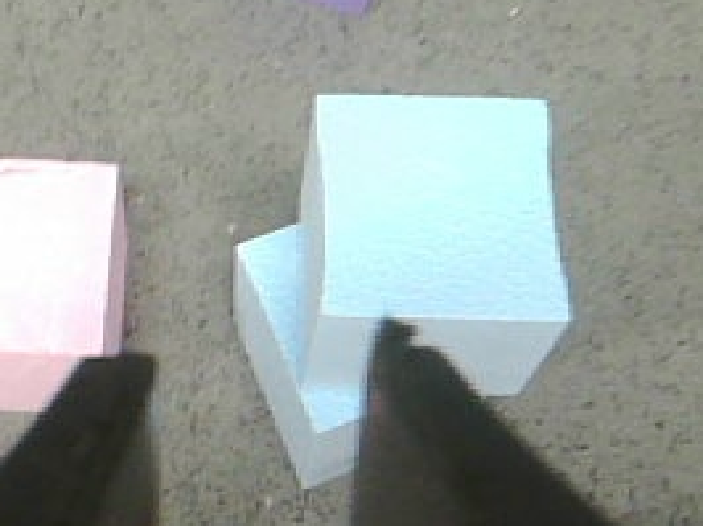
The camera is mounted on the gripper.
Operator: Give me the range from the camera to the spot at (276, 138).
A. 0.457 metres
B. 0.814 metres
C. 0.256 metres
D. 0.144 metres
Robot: A.
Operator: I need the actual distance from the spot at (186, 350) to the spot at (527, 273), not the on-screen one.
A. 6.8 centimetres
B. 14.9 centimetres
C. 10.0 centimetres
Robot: B.
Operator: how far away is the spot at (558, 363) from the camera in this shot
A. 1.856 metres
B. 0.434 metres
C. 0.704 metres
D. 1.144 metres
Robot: B.
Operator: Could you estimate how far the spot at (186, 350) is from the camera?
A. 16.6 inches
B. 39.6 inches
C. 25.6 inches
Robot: A.
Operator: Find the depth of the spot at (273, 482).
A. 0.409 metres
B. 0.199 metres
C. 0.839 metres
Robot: A.
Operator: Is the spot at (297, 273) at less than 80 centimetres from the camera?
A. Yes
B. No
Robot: A.
